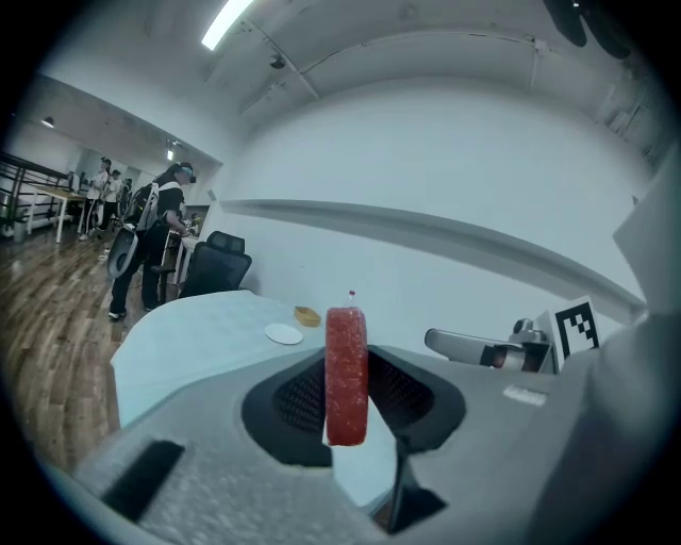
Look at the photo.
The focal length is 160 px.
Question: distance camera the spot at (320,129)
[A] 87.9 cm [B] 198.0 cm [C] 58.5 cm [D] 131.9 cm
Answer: D

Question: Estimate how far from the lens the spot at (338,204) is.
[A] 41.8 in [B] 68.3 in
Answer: A

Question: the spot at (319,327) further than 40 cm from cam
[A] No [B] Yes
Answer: B

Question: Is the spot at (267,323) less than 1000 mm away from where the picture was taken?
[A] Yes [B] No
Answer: A

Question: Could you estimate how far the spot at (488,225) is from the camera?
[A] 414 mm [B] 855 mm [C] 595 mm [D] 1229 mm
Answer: C

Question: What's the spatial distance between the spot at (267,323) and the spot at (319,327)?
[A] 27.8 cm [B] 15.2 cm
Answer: A

